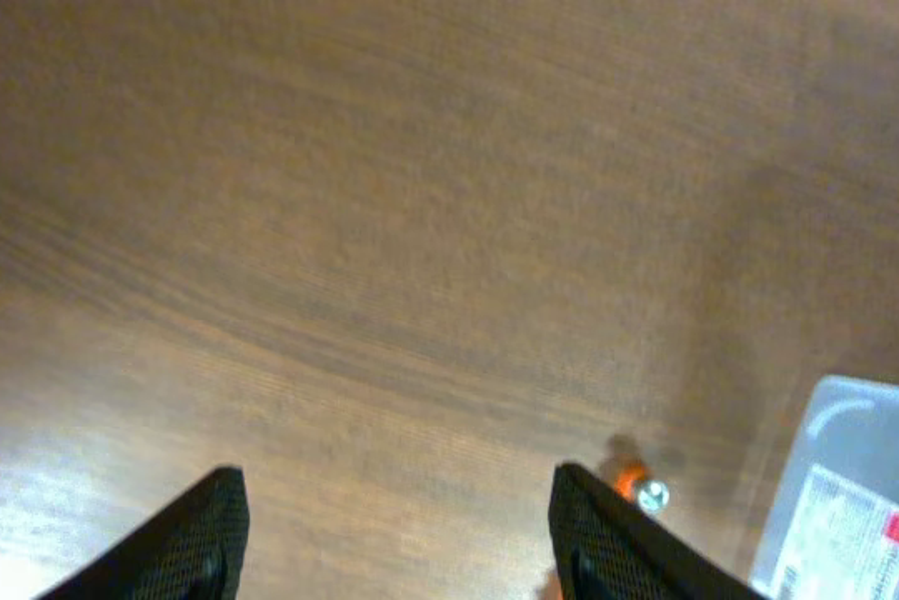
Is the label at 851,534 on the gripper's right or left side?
Easy: right.

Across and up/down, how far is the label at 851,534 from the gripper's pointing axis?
It's 201 millimeters right and 126 millimeters down.

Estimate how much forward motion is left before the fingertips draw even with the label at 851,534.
Roughly 99 millimeters.

